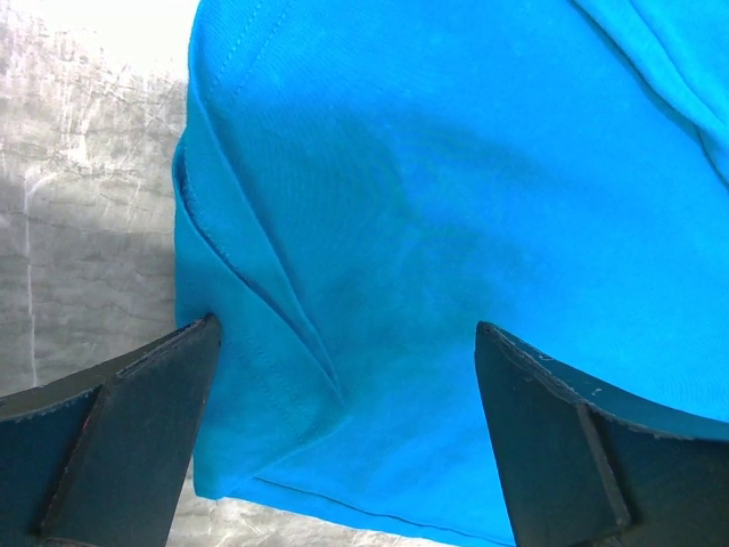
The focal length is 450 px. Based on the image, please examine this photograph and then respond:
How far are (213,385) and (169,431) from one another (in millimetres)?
44

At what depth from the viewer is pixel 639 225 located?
0.184 m

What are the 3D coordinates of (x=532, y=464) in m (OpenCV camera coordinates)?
(0.038, 0.042, 0.098)

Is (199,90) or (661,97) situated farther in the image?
(661,97)

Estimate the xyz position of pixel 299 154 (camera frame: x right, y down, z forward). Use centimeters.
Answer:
(-2.0, -3.8, 14.1)

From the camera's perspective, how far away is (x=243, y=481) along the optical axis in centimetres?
17.2

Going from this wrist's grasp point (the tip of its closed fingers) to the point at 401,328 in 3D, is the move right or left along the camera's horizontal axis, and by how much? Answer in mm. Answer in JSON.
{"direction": "right", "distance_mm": 21}

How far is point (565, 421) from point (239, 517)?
0.163m

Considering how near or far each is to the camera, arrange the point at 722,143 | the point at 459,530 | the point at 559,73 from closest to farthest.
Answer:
1. the point at 559,73
2. the point at 722,143
3. the point at 459,530

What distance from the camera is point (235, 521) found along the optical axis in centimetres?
19.2

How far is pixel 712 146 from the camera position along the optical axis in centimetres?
17.6

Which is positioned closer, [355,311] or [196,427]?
[196,427]

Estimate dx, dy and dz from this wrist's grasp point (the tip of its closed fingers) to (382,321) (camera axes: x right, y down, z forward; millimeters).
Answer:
(13, -1, 19)

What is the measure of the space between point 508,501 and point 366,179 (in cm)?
10.3

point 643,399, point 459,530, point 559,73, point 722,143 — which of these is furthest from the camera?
point 459,530

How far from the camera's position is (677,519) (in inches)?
2.24

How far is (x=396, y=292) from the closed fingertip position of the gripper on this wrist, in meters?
0.027

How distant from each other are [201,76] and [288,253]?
2.32 inches

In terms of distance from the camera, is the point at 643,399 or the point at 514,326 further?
the point at 514,326

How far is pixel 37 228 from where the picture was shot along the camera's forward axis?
13.1 centimetres

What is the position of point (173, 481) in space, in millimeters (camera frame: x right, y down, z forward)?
(-49, 54, 116)

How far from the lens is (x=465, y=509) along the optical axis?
8.62 inches

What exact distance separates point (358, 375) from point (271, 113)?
100 millimetres

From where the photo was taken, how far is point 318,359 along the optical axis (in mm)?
165

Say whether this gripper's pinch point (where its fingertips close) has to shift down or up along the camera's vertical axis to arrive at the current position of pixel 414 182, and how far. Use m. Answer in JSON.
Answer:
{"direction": "up", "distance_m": 0.050}

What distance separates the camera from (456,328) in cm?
17.8

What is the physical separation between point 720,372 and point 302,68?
250mm
